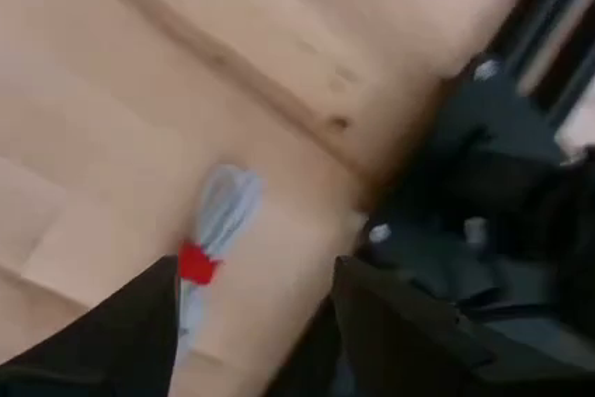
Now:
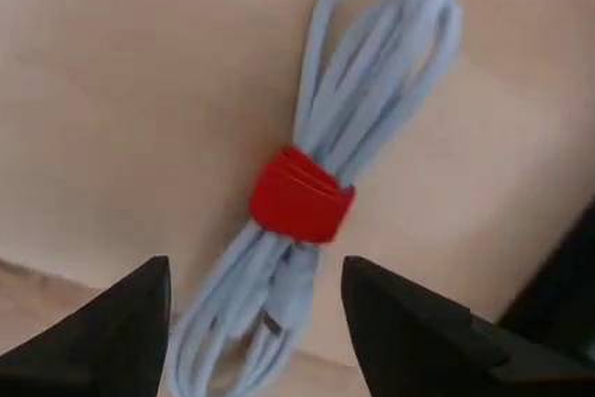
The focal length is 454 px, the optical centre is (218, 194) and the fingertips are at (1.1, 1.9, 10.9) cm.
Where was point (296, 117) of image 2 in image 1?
[195, 226]
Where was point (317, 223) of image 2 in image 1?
[203, 275]
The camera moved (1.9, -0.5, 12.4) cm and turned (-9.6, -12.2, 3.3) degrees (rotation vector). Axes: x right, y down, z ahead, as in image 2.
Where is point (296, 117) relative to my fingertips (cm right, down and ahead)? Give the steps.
In image 1: (195, 226)
Lens distortion: small
Without the rotation = (195, 226) rotated by (9.6, 12.2, -3.3) degrees = (292, 148)
Disparity in y = 148 - 117 = 31 px
Pixels from centre = 148 - 194 = -46 px
Depth = (focal length * move down - pixels from centre * move ahead) / disparity = (454 * (-0.5) - (-46) * 12.4) / 31 = (-227 - (-570.4)) / 31 = 343.4 / 31 = 11.1 cm
Right of the camera = (x - centre x) * depth / focal length = (296 - 218) * 11.1 / 454 = 1.9 cm
Down from the camera = (y - centre y) * depth / focal length = (117 - 194) * 11.1 / 454 = -1.9 cm
From the fingertips = (right, down, depth) - fingertips = (1.9, -1.9, 11.1) - (1.1, 1.9, 10.9) = (0.8, -3.8, 0.2) cm
Between the fingers? no
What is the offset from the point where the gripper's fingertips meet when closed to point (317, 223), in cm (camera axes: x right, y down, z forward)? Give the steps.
In image 1: (203, 275)
Lens distortion: small, but the parallax is too slight for a reliable depth
Depth ~ 10.2 cm
Right of the camera = (x - centre x) * depth / focal length = (317 - 218) * 10.2 / 454 = 2.2 cm
Down from the camera = (y - centre y) * depth / focal length = (223 - 194) * 10.2 / 454 = 0.7 cm
From the fingertips = (right, down, depth) - fingertips = (2.2, 0.7, 10.2) - (1.1, 1.9, 10.9) = (1.1, -1.2, -0.7) cm
Between the fingers? maybe
